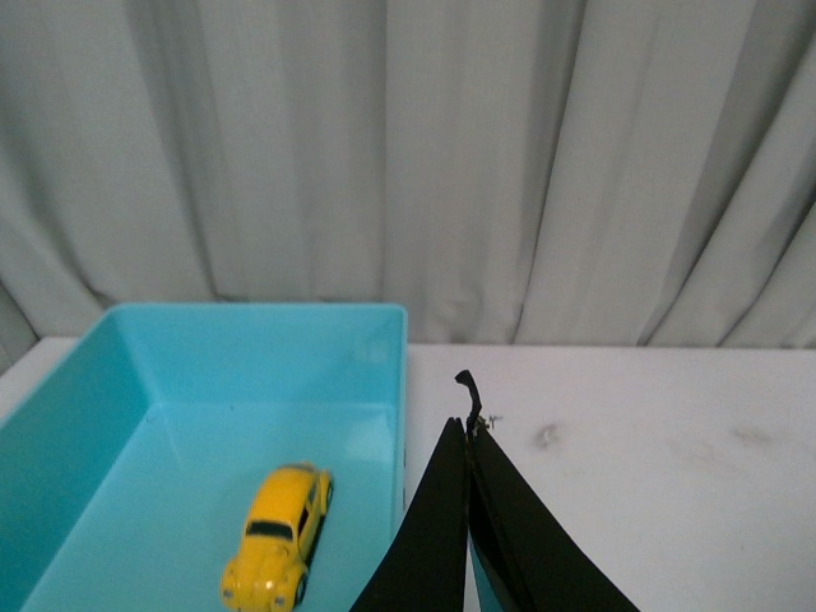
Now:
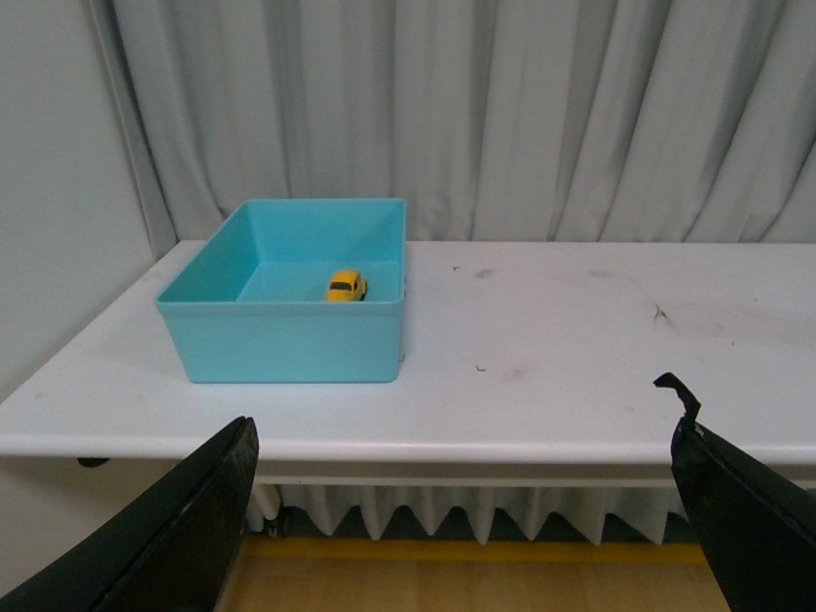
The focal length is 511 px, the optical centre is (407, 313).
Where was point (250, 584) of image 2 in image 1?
hidden
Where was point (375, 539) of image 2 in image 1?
hidden
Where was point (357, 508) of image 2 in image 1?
hidden
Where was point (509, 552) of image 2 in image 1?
hidden
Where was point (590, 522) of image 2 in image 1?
hidden
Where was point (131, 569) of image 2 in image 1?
on the gripper
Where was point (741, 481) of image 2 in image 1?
on the gripper
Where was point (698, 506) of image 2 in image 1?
on the gripper
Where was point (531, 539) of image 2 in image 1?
hidden
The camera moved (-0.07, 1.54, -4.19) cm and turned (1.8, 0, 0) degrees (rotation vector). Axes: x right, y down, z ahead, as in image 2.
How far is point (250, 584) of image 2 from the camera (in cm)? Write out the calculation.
Match in image 1: hidden, so can't triangulate
Depth by eye: about 97.1 cm
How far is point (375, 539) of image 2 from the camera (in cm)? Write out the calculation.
Match in image 1: hidden, so can't triangulate
Depth by eye: about 102.1 cm
